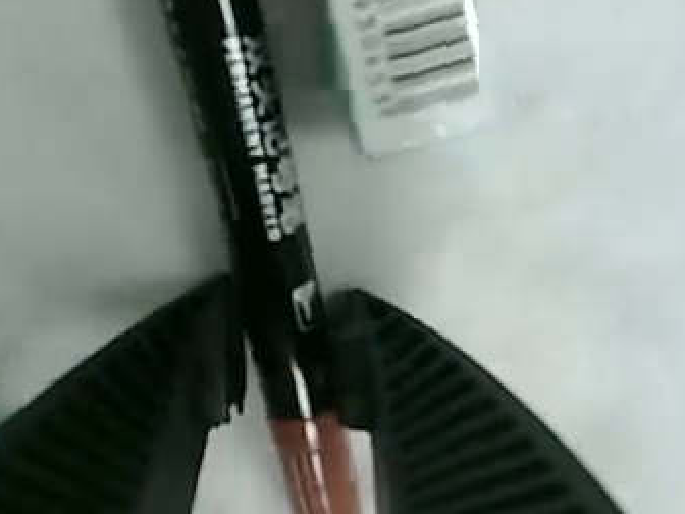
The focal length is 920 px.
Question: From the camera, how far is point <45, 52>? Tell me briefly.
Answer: The distance from the camera to point <45, 52> is 4.9 inches.

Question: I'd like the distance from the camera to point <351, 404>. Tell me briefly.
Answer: Point <351, 404> sits 4.9 inches from the camera.

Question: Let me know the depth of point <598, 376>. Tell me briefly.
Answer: By my estimate, point <598, 376> is 5.9 inches from the camera.

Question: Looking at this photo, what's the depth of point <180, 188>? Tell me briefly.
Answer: The distance between the lens and point <180, 188> is 5.4 inches.

